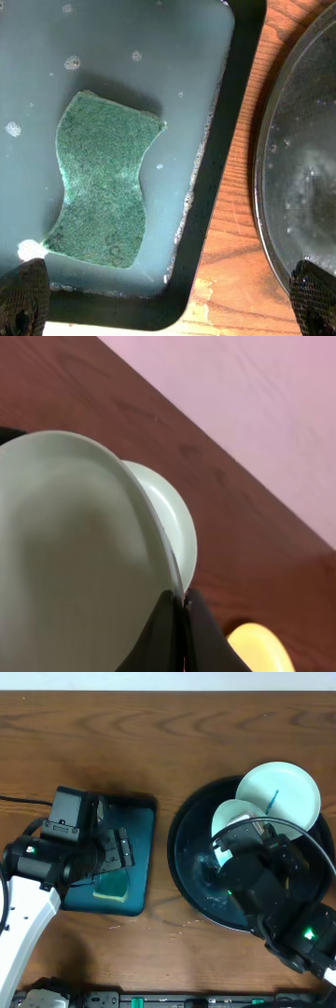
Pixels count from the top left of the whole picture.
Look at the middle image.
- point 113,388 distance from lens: 47.4 centimeters.
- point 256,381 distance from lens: 49.8 centimeters.
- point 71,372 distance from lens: 42.7 centimeters.
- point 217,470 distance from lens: 57.6 centimeters.
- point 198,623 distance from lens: 7.0 centimeters.
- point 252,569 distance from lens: 52.4 centimeters.
